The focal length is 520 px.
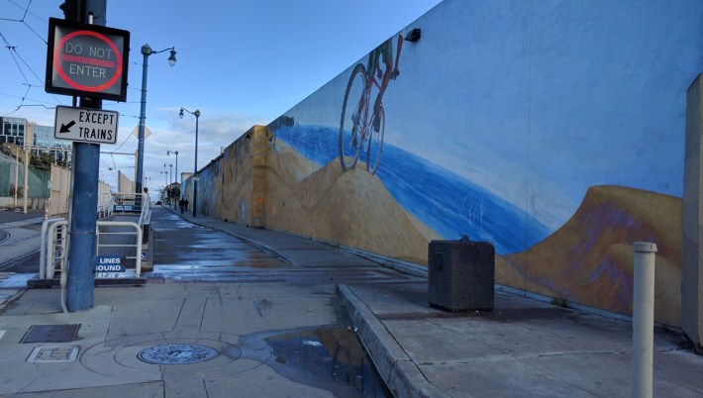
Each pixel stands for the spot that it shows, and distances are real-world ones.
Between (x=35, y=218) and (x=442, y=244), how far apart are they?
1167 inches

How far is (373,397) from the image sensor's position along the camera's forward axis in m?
4.50

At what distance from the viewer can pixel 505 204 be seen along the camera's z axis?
903 cm

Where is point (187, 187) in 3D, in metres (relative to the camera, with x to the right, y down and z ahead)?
(-25.17, -1.75, 79.19)

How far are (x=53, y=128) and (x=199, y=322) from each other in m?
3.29

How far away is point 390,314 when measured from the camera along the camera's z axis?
6.91 meters

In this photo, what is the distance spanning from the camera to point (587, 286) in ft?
23.8

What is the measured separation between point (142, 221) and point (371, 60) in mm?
7700

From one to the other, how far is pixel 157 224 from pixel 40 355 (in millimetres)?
28344

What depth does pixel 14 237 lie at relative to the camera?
61.2 ft

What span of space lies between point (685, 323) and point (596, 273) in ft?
5.20

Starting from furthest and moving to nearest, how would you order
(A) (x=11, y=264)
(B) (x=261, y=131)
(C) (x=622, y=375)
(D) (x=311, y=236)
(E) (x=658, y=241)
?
(B) (x=261, y=131)
(D) (x=311, y=236)
(A) (x=11, y=264)
(E) (x=658, y=241)
(C) (x=622, y=375)

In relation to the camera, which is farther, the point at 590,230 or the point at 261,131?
the point at 261,131

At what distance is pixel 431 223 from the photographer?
11.4 m

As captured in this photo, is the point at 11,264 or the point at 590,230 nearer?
the point at 590,230

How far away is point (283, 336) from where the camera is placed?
21.2 feet

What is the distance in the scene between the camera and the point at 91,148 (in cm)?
732

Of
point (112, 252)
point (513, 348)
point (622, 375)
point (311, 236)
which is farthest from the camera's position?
point (311, 236)

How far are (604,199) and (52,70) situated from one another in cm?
763

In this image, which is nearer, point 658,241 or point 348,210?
point 658,241

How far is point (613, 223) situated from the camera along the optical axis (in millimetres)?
6914

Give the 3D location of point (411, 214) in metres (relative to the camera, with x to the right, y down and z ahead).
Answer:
(1.43, 0.37, 12.30)

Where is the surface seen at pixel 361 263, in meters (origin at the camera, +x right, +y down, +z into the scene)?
(0.27, 1.69, 13.41)
